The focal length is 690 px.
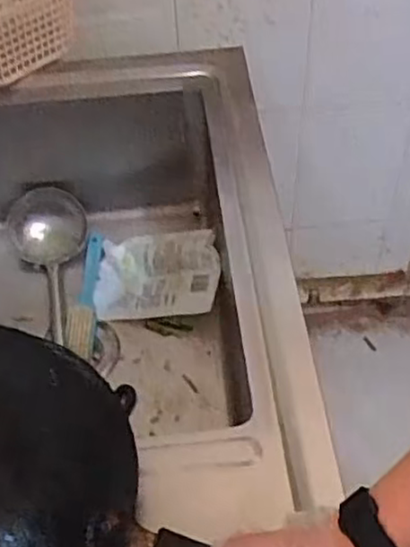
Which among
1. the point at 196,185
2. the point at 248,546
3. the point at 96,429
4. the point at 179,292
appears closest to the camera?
the point at 248,546

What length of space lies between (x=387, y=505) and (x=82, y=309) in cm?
62.8

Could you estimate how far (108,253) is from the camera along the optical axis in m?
1.04

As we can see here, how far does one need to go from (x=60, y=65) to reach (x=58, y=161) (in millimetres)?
138

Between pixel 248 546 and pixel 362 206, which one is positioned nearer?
pixel 248 546

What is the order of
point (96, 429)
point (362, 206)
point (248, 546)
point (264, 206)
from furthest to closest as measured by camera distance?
point (362, 206) → point (264, 206) → point (96, 429) → point (248, 546)

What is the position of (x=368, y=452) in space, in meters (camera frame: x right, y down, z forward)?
(0.380, 0.417, 1.589)

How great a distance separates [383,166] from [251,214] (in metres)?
0.63

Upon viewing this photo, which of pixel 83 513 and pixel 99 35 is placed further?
pixel 99 35

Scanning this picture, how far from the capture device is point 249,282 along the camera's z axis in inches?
28.06

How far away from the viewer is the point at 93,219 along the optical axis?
1.07 metres

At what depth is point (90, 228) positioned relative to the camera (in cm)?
105.6

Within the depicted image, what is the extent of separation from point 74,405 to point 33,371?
0.04 meters

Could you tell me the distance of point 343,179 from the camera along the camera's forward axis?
1312 mm

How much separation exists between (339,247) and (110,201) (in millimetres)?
544

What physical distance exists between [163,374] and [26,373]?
360 millimetres

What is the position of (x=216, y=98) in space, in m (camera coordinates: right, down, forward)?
(0.016, -0.238, 0.949)

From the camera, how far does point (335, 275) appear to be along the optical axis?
147.1 cm

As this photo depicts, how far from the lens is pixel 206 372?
91.3 centimetres

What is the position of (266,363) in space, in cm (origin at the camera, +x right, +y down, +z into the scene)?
(5.9, 8.6, 65.2)

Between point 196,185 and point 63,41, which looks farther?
point 196,185

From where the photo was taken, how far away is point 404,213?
1.38 metres

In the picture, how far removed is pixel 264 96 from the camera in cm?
116.7
